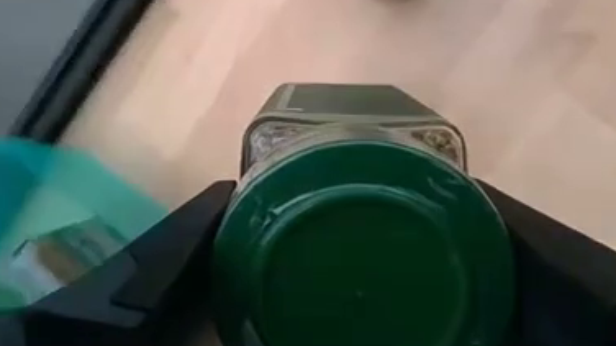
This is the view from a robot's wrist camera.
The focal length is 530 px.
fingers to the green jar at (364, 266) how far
3.4 centimetres
